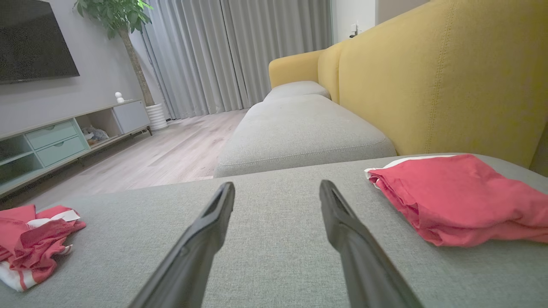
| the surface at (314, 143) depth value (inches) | 24.9 |
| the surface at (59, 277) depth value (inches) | 9.9 |
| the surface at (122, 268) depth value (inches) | 9.8 |
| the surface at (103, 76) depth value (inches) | 100.8 |
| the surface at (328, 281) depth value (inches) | 7.7 |
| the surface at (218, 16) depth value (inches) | 123.0 |
